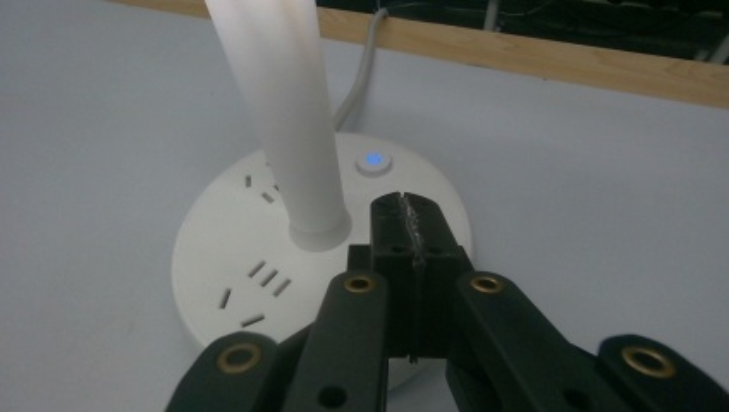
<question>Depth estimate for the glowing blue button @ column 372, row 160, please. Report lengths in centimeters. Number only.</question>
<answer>16.5</answer>
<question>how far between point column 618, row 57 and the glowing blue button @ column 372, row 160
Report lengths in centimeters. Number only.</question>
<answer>26.7</answer>
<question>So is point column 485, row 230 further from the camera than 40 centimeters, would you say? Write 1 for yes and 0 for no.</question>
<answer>0</answer>
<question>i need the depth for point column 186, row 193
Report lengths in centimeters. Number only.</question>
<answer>20.2</answer>
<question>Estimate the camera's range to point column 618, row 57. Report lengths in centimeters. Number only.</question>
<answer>30.3</answer>
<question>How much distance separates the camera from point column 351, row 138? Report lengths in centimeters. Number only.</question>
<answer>18.0</answer>
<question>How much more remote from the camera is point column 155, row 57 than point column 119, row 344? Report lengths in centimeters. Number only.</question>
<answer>15.2</answer>
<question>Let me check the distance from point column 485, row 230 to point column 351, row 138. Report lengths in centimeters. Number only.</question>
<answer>7.8</answer>
